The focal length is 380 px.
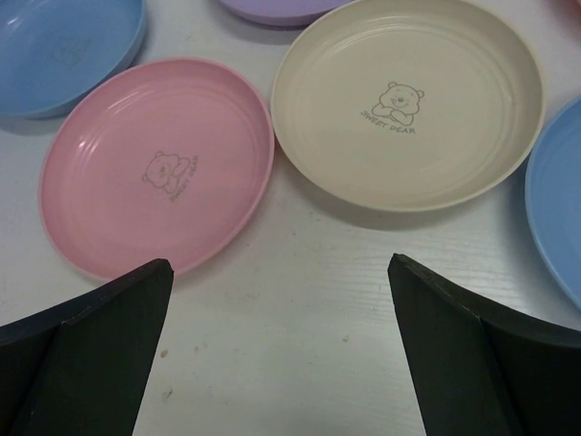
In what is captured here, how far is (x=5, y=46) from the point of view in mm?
414

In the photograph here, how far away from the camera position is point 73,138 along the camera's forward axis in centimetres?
33.8

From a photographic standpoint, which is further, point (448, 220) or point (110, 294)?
point (448, 220)

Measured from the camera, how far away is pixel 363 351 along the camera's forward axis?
248mm

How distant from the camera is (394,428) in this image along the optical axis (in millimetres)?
230

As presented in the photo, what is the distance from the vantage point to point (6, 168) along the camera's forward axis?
358 millimetres

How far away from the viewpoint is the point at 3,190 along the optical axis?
0.35 metres

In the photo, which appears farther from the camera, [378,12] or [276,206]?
[378,12]

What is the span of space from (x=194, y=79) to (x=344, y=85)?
0.14m

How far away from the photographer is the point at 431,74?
30.9 centimetres

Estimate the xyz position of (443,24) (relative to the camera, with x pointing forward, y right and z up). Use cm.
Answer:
(32.3, 13.2, 16.7)

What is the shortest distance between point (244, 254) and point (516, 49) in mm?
268

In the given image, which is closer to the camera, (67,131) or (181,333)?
(181,333)

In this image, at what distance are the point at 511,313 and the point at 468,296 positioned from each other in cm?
1.3

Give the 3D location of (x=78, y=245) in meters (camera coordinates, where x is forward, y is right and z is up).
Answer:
(0.307, -0.172, -0.022)

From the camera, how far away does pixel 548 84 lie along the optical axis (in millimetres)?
290

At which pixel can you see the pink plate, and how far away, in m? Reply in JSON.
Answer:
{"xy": [157, 165], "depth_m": 0.328}

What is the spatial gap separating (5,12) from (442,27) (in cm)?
45.9
